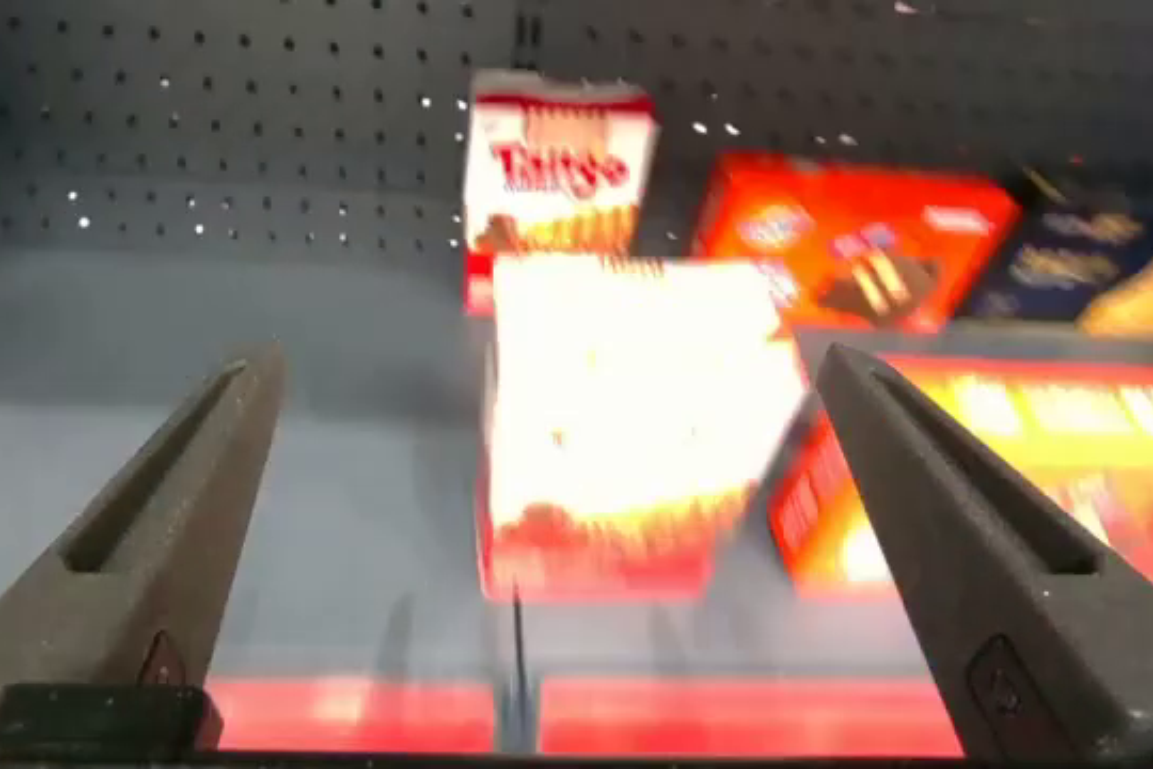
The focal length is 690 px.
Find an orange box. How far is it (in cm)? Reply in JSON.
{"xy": [867, 238], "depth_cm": 44.8}
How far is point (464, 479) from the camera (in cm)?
35.8
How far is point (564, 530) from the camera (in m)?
0.284
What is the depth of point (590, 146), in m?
0.403
